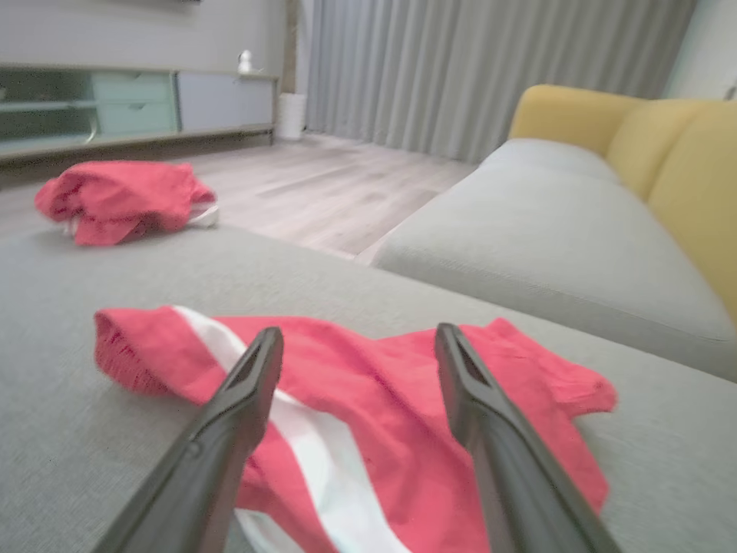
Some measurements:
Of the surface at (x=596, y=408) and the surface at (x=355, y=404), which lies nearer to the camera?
The surface at (x=355, y=404)
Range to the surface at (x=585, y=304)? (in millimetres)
549 mm
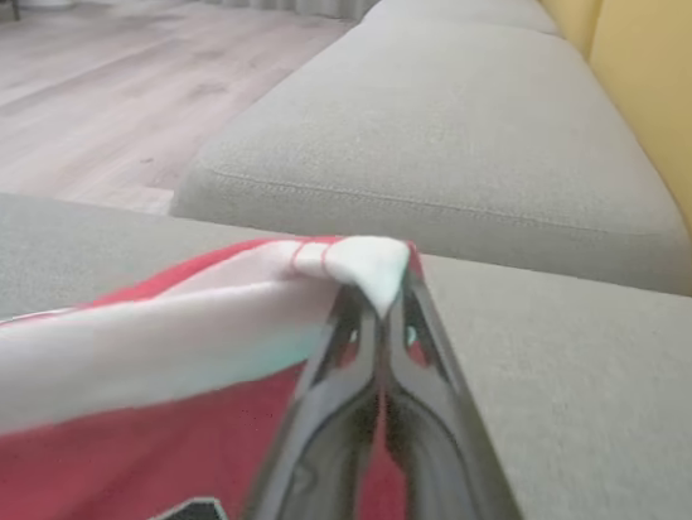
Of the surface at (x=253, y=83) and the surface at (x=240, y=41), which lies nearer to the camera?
The surface at (x=253, y=83)
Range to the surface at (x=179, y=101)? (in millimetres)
1985 mm
